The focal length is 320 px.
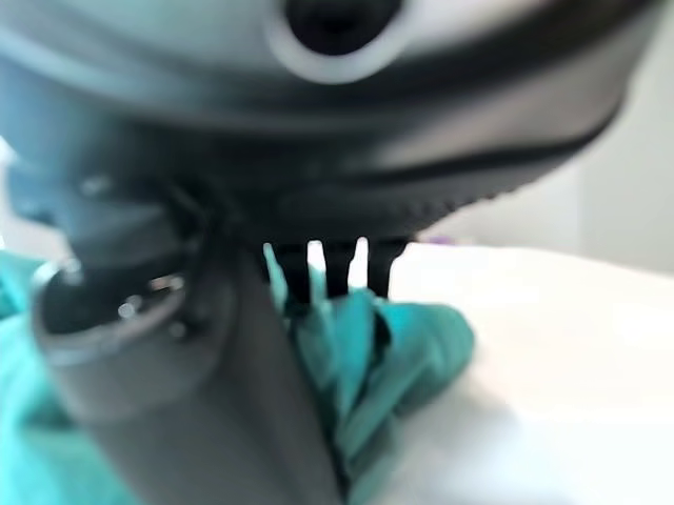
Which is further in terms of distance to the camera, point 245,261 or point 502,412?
point 502,412

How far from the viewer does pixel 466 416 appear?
0.106m

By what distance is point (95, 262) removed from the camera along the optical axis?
56 millimetres

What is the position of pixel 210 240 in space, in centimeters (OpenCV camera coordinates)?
(-2.4, -0.4, 6.0)

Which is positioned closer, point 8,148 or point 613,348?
point 8,148

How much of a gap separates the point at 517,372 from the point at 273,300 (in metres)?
0.103

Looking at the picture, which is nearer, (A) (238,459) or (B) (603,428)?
(A) (238,459)

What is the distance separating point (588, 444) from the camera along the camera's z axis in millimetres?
93

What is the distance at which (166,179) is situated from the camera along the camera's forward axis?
55 mm

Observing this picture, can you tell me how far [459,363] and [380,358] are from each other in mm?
46

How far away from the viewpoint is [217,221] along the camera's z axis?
6.3 centimetres

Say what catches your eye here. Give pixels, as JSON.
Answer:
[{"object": "teal folds", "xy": [411, 348]}]

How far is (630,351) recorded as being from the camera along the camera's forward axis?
126 mm

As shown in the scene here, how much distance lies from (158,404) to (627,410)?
0.130m

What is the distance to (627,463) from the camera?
0.088 metres

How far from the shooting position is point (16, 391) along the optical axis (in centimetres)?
9.0

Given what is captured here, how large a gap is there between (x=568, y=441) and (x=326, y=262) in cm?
9.1

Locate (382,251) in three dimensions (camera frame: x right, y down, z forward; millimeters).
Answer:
(16, -4, 109)
